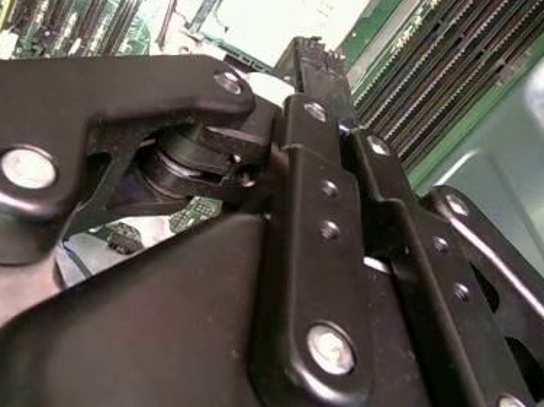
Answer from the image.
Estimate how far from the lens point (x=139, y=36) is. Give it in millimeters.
205 mm
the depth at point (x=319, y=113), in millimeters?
135 mm
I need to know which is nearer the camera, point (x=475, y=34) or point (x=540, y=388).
point (x=540, y=388)
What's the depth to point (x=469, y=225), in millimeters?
123 mm
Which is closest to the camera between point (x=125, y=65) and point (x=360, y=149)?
point (x=125, y=65)
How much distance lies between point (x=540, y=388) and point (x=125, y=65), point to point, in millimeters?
96 mm
